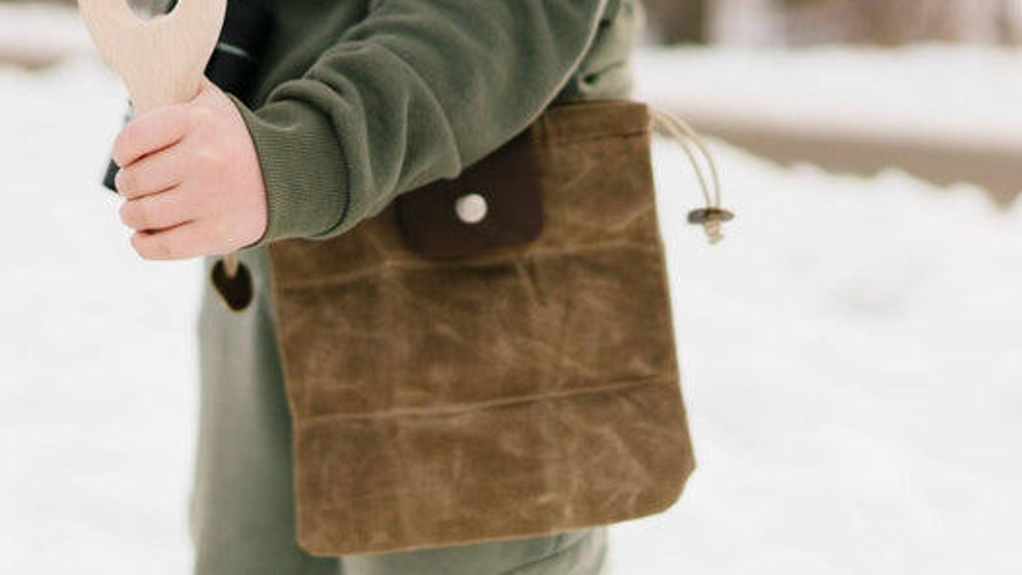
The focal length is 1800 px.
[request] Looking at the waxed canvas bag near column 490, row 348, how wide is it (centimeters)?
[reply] 22.6 centimeters.
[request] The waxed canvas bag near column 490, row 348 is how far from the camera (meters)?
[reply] 0.966 meters.
